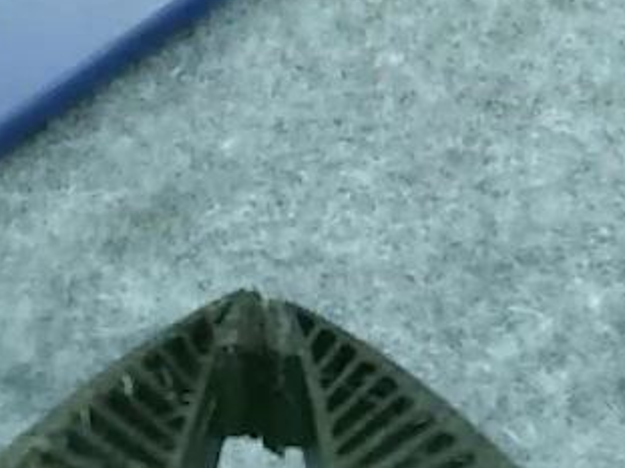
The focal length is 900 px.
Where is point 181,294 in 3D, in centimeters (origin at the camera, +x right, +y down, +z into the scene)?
(-2.2, 1.0, 15.4)

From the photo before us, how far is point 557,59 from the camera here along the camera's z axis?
6.53 inches

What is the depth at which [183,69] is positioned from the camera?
16.3 centimetres

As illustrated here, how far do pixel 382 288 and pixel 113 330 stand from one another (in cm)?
4.5

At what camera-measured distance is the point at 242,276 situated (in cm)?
15.5

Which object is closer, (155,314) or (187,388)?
(187,388)

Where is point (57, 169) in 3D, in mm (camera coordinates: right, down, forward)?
(-44, -11, 158)

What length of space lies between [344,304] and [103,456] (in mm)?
66

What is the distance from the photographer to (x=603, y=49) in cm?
16.7

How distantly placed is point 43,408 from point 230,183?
4.7cm

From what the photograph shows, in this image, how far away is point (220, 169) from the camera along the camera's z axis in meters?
0.16

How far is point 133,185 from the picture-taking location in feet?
0.52

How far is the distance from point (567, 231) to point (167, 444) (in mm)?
87

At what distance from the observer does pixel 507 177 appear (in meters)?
0.16

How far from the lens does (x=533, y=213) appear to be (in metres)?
0.16

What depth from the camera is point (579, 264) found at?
0.16 meters

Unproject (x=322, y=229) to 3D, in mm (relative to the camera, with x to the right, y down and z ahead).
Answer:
(2, -1, 157)

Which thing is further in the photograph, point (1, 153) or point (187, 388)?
point (1, 153)

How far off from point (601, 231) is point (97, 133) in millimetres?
90

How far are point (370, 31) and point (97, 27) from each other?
1.95 inches
